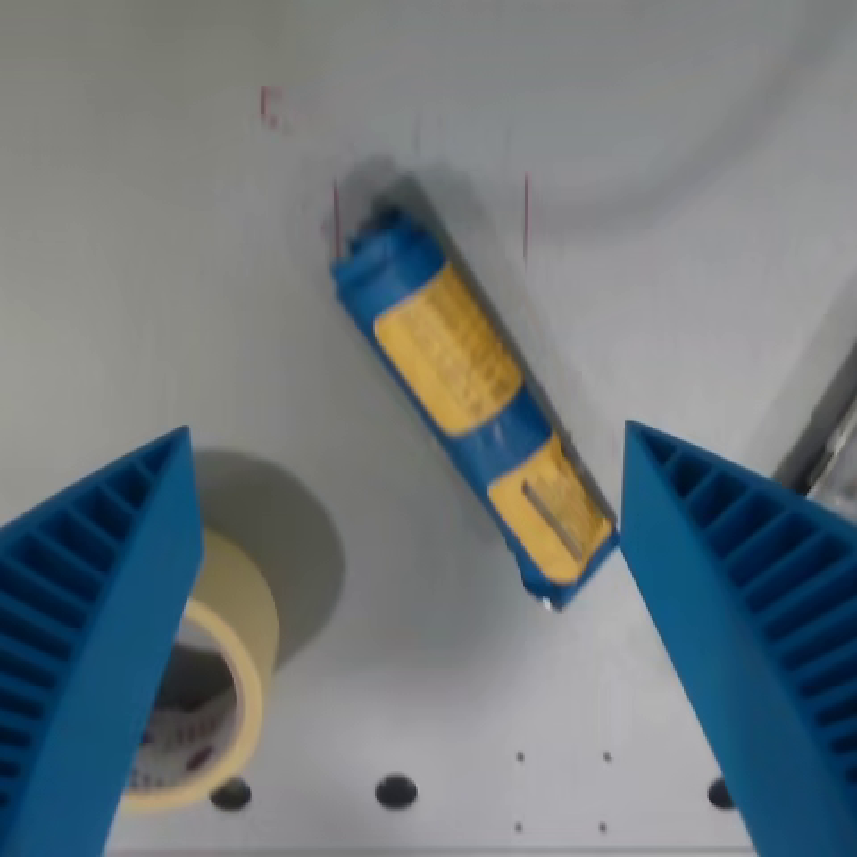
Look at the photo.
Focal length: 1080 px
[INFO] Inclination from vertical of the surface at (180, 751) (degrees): 0
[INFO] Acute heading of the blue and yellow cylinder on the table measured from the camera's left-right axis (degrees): 59
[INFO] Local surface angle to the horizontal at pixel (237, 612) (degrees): 89
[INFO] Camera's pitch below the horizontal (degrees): 69
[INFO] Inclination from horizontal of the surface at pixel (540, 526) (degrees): 3
